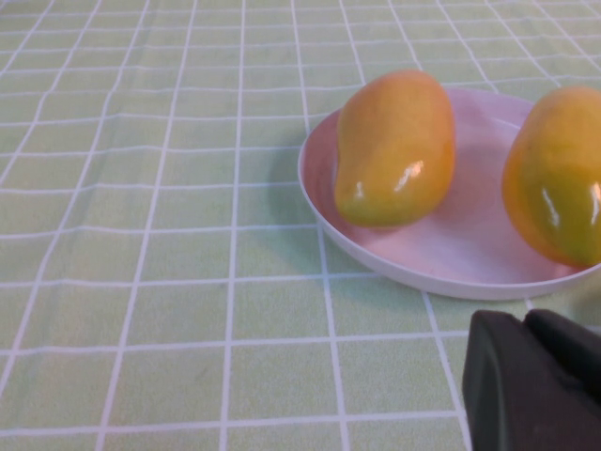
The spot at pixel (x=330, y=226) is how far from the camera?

The distance from the camera to the spot at pixel (x=330, y=226) is 28.6 centimeters.

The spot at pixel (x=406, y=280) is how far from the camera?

The distance from the camera to the spot at pixel (x=406, y=280) is 26.9 centimeters.

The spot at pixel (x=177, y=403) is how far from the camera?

The distance from the camera to the spot at pixel (x=177, y=403) is 23.6 centimeters.

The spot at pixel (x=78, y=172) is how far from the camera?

The distance from the camera to the spot at pixel (x=78, y=172) is 35.8 centimeters.

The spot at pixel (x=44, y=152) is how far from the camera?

The distance from the camera to the spot at pixel (x=44, y=152) is 37.5 centimeters.

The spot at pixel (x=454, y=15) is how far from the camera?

The distance from the camera to the spot at pixel (x=454, y=15) is 54.4 centimeters.

